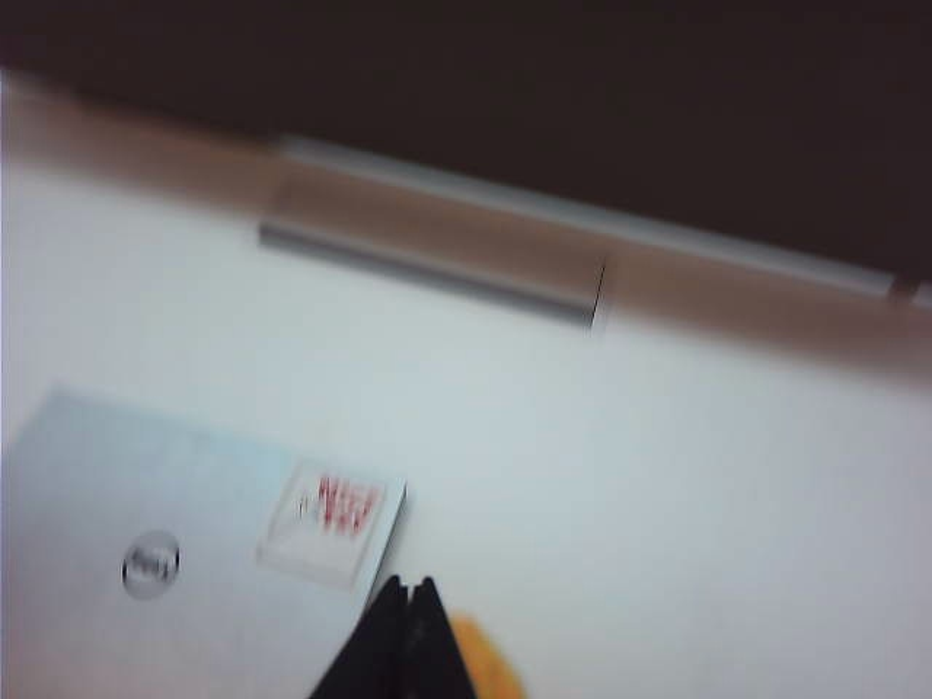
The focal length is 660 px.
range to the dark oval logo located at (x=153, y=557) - 49 cm.
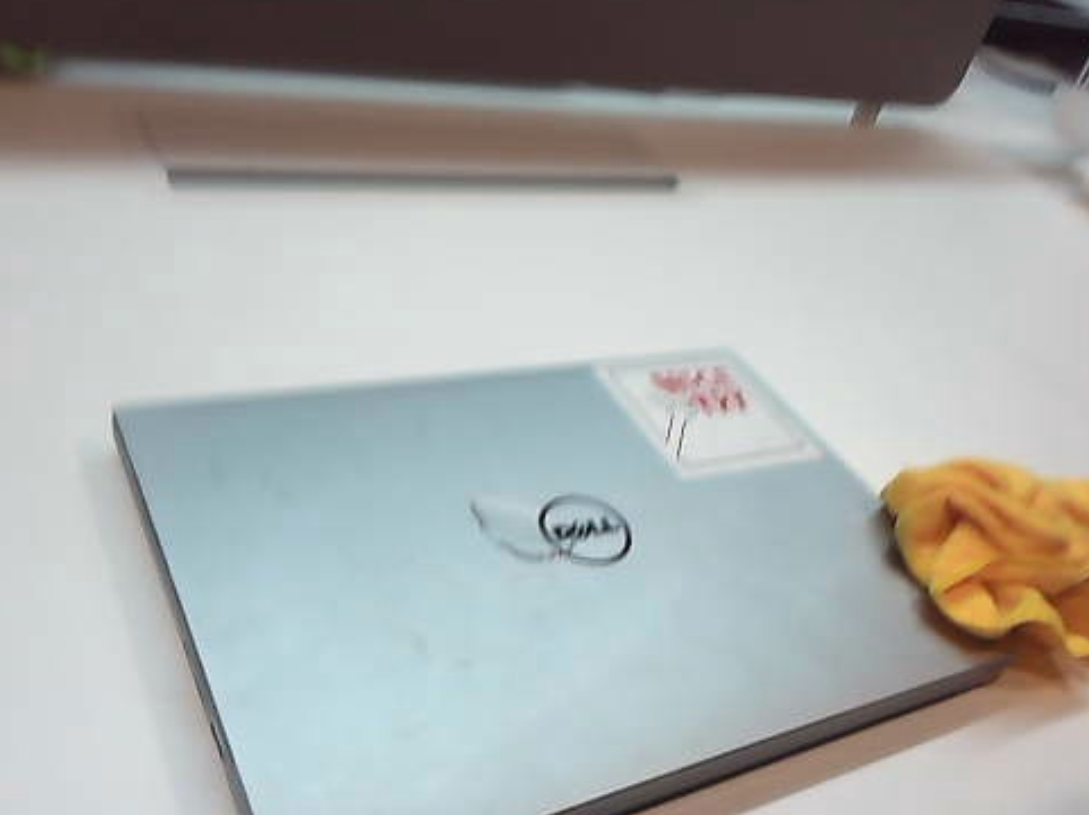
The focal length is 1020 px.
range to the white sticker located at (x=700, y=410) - 51 cm.
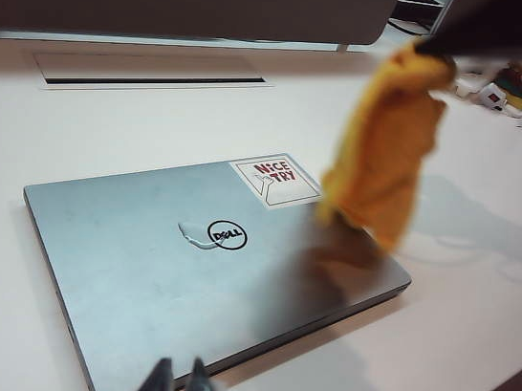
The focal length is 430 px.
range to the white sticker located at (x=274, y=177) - 52 cm.
